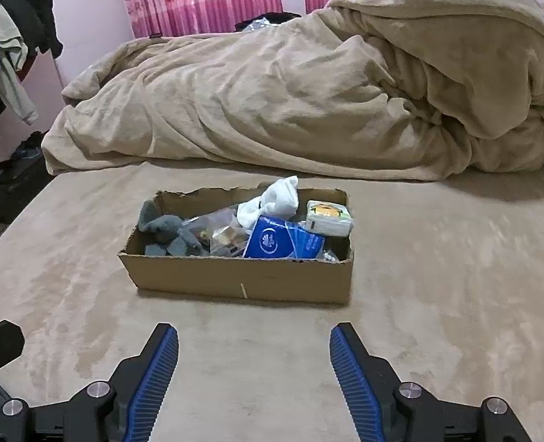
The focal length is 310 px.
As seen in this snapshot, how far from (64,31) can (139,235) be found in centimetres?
225.3

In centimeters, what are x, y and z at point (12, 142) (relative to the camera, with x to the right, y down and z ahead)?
(-147.9, -49.9, 130.7)

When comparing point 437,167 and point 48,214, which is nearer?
point 437,167

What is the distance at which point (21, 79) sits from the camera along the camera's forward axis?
1122mm

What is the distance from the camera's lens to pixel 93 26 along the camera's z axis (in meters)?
1.860

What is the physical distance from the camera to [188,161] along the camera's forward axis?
1.997 ft

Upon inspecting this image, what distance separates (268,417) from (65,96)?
33.27 inches

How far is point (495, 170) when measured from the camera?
1.642 ft

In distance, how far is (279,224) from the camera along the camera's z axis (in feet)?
1.050

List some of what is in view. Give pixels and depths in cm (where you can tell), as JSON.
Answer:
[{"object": "white sock", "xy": [276, 200], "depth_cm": 33.4}, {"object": "clear bag", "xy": [220, 228]}, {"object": "shallow cardboard box", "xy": [238, 276], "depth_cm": 30.7}, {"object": "heaped tan duvet", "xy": [335, 91], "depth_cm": 44.5}, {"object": "blue packet", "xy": [276, 238], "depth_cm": 31.8}]

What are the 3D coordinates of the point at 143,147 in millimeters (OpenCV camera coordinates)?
(-264, -158, 602)

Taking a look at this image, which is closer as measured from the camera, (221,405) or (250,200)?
(221,405)

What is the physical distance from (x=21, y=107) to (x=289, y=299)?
1675mm

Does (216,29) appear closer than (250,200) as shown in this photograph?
No

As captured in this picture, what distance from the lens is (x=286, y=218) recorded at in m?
0.334

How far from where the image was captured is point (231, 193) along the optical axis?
39.4 centimetres

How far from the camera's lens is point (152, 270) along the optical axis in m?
0.322

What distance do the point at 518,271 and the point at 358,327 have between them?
0.250 metres
